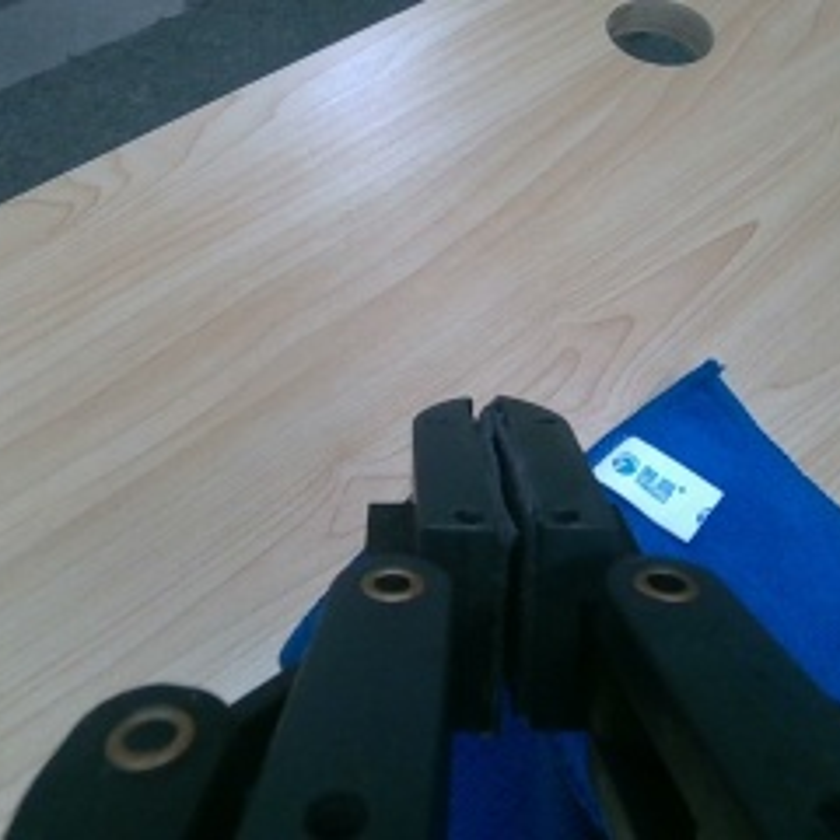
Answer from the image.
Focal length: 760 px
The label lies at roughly 9.1 inches from the camera.
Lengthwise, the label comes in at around 1.3 inches.
